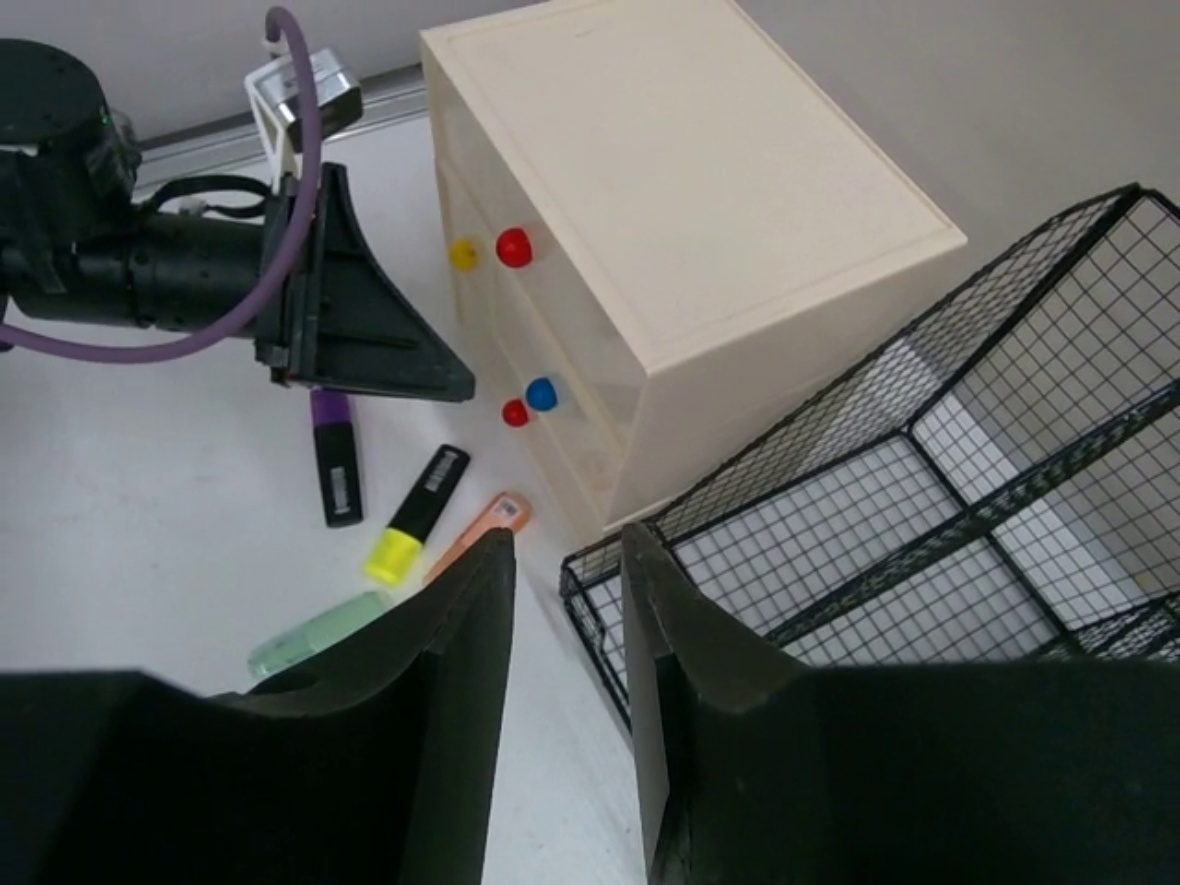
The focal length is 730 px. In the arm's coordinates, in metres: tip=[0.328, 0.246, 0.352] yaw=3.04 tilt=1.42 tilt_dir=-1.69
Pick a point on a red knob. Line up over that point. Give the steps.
Red knob: pixel (513, 247)
Going straight down, the gripper lands at: (521, 765)
Error right in the picture ≈ -0.019 m
Error up in the picture ≈ 0.198 m
Picture right, in the arm's axes = (cos(yaw), sin(yaw)) = (cos(3.04), sin(3.04)) = (-0.995, 0.101)
Picture up, in the arm's axes = (-sin(yaw), cos(yaw)) = (-0.101, -0.995)
Move = error right · picture right + error up · picture up = -0.019 · (-0.995, 0.101) + 0.198 · (-0.101, -0.995) = (-0.001, -0.199) m
Goal = tip + move = (0.328, 0.246) + (-0.001, -0.199) = (0.327, 0.047) m
Length of the move = √((-0.001)² + (-0.199)²) = 0.199 m
Lined up before moving (within 0.02 m)? 0.199 ≥ 0.02, so no
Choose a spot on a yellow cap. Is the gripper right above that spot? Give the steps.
Yellow cap: pixel (395, 554)
Going straight down, the gripper lands at: (521, 765)
Error right in the picture ≈ -0.087 m
Error up in the picture ≈ 0.123 m
Picture right, in the arm's axes = (cos(yaw), sin(yaw)) = (cos(3.04), sin(3.04)) = (-0.995, 0.101)
Picture up, in the arm's axes = (-sin(yaw), cos(yaw)) = (-0.101, -0.995)
Move = error right · picture right + error up · picture up = -0.087 · (-0.995, 0.101) + 0.123 · (-0.101, -0.995) = (0.074, -0.131) m
Goal = tip + move = (0.328, 0.246) + (0.074, -0.131) = (0.402, 0.115) m
Length of the move = √(0.074² + (-0.131)²) = 0.150 m
Lined up (within 0.02 m)? 0.150 ≥ 0.02, so no
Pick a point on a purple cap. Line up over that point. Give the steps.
Purple cap: pixel (329, 406)
Going straight down, the gripper lands at: (521, 765)
Error right in the picture ≈ -0.146 m
Error up in the picture ≈ 0.229 m
Picture right, in the arm's axes = (cos(yaw), sin(yaw)) = (cos(3.04), sin(3.04)) = (-0.995, 0.101)
Picture up, in the arm's axes = (-sin(yaw), cos(yaw)) = (-0.101, -0.995)
Move = error right · picture right + error up · picture up = -0.146 · (-0.995, 0.101) + 0.229 · (-0.101, -0.995) = (0.122, -0.243) m
Goal = tip + move = (0.328, 0.246) + (0.122, -0.243) = (0.450, 0.003) m
Length of the move = √(0.122² + (-0.243)²) = 0.272 m
Lined up before moving (within 0.02 m)? 0.272 ≥ 0.02, so no
